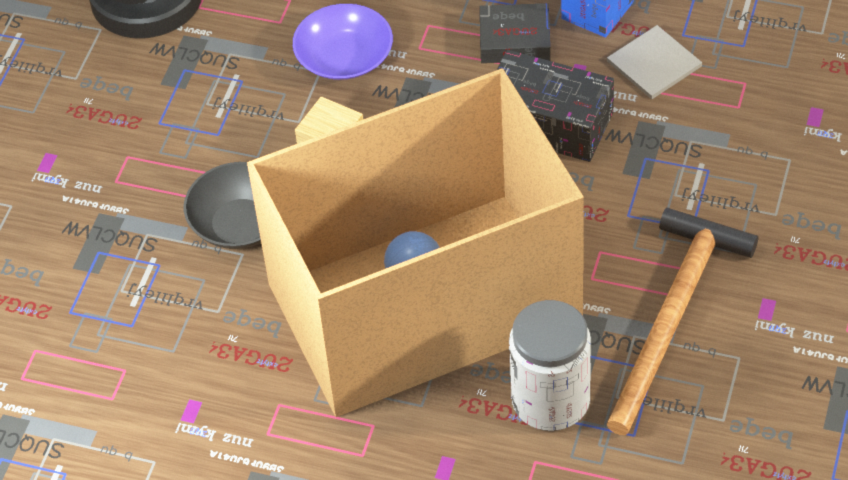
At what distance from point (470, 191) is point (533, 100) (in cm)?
13.8

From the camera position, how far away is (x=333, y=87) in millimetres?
2782

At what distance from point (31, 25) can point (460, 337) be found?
2.501ft

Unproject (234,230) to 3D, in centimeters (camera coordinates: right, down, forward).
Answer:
(-22.0, -1.1, 265.0)

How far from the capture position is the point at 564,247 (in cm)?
243.2

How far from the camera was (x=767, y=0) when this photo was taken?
2832mm

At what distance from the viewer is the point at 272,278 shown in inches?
100.84

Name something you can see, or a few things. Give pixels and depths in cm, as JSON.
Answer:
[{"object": "box", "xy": [563, 101], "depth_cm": 266.5}]

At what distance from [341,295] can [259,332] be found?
262mm

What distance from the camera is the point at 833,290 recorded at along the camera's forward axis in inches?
100.75

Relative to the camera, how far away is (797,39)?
2.790 meters

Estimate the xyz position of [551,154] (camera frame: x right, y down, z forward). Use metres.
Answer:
(0.135, -0.090, 2.415)

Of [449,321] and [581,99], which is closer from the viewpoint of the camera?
[449,321]

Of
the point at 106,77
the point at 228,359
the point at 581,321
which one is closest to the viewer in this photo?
the point at 581,321

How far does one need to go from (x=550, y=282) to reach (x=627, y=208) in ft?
0.711

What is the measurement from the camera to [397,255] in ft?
8.339

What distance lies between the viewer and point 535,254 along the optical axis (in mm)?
2419

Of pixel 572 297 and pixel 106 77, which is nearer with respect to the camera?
pixel 572 297
